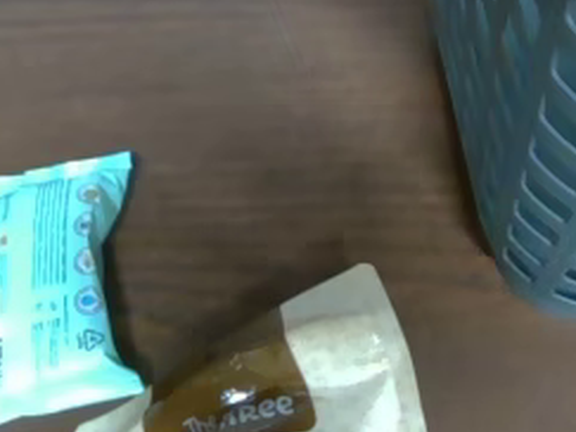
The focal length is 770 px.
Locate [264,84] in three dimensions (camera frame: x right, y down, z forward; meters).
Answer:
(-0.014, -0.075, 0.437)

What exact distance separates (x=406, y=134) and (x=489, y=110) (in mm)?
130

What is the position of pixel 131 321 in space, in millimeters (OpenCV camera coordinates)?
(-76, 51, 375)

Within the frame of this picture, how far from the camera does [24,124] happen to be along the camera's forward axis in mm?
432

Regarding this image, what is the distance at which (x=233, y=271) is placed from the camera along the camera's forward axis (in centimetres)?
38.5

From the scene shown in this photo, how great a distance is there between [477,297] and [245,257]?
0.115 meters

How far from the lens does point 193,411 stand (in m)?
0.317

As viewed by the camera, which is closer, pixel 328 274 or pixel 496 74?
pixel 496 74

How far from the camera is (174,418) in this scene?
318 millimetres

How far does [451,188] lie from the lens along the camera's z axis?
0.402 meters

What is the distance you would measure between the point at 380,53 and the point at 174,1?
0.132 meters

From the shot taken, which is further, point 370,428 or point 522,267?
point 522,267

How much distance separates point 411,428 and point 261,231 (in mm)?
133

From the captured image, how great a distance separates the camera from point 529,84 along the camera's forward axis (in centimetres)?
22.5

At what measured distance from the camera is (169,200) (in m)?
0.405

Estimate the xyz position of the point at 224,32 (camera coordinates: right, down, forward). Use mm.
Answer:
(-38, -110, 456)

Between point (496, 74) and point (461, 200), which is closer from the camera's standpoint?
point (496, 74)

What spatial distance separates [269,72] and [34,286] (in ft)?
0.592

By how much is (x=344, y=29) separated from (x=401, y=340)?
21.3 centimetres

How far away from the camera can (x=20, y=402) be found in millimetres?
337

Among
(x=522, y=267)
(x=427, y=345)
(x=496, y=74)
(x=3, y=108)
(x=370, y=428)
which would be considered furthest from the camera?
(x=3, y=108)

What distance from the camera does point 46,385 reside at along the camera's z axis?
335 mm

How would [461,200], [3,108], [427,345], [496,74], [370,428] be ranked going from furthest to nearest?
[3,108] > [461,200] > [427,345] > [370,428] > [496,74]
